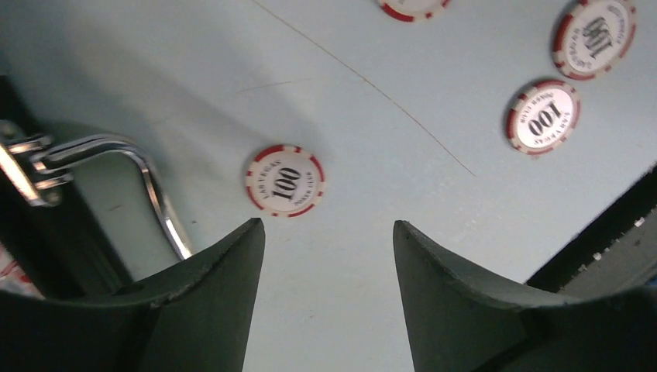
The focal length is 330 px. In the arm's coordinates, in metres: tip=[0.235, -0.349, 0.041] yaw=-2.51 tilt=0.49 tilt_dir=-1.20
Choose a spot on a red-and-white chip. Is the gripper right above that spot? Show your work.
Red-and-white chip: pixel (594, 36)
Spot straight below the gripper: (317, 195)
Error right in the picture ≈ 0.135 m
Error up in the picture ≈ 0.078 m
Picture right, in the arm's axes = (cos(yaw), sin(yaw)) = (cos(-2.51), sin(-2.51)) = (-0.807, -0.590)
Picture up, in the arm's axes = (-sin(yaw), cos(yaw)) = (0.590, -0.807)
Move = error right * picture right + error up * picture up = 0.135 * (-0.807, -0.590) + 0.078 * (0.590, -0.807) = (-0.063, -0.143) m
New position = tip + move = (0.235, -0.349) + (-0.063, -0.143) = (0.172, -0.492) m
Length of the move = sqrt((-0.063)^2 + (-0.143)^2) = 0.156 m
Lined up (within 0.02 m)? 0.156 >= 0.02, so no
